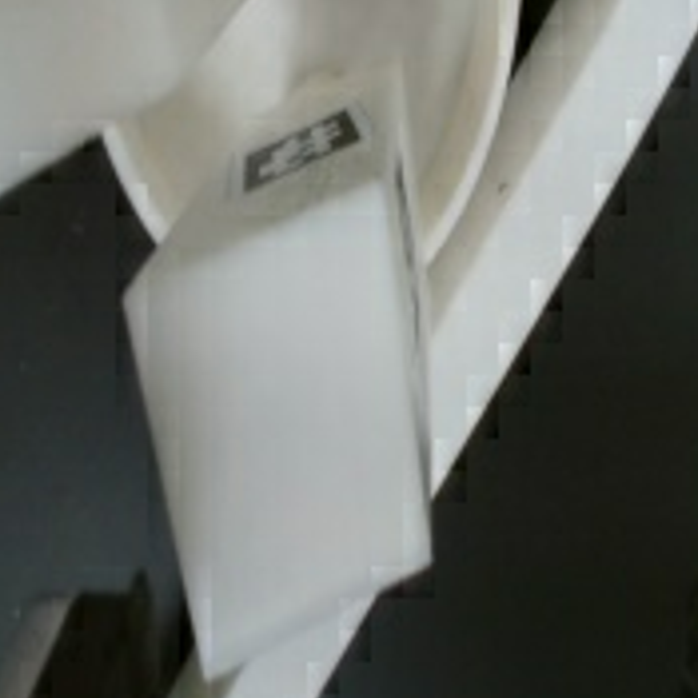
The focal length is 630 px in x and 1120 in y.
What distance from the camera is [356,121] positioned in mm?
112

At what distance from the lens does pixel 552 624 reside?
0.23 m

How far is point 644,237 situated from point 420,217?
8.7 cm

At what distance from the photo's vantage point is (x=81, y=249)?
17.4cm

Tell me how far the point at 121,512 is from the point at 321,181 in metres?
0.12

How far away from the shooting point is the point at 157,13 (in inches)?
3.09

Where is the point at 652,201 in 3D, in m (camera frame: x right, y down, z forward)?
(0.098, -0.027, 0.199)

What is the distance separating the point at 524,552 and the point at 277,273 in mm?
160

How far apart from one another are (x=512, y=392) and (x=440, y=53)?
0.07 metres

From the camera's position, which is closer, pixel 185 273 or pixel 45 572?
pixel 185 273

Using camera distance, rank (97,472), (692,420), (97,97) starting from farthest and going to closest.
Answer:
(692,420) > (97,472) > (97,97)

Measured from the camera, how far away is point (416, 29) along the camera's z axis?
167mm

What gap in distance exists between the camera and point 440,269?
167 mm

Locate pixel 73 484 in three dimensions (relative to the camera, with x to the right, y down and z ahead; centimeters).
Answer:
(-7.9, 2.2, 18.8)

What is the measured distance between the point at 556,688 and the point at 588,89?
5.34 inches

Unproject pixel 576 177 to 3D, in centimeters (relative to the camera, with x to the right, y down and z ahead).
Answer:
(5.9, -2.5, 15.9)

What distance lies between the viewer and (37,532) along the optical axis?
18.9 cm

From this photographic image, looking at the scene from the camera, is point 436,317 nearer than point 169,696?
Yes

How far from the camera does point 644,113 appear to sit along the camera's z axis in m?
0.16

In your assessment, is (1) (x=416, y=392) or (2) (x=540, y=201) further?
(2) (x=540, y=201)

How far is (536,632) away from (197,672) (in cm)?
11.8

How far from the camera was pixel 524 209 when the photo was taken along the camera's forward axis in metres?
0.16

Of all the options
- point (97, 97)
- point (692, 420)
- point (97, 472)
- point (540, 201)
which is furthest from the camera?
point (692, 420)
